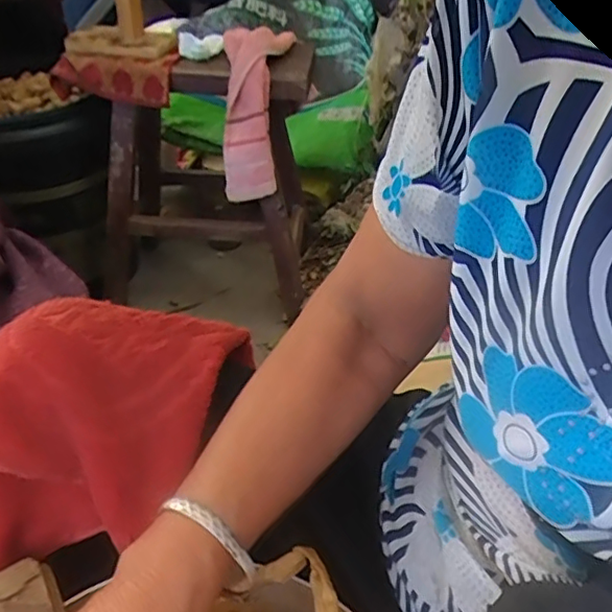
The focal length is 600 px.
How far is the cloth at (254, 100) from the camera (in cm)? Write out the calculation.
Edges: (260, 27), (259, 199)
Actual span ≈ 24.4 cm
Apparent span = √((260 − 259)² + (199 − 27)²) = 172 px
Depth = focal length × actual span / apparent span = 600 × 24.4 / 172 = 85.1 cm
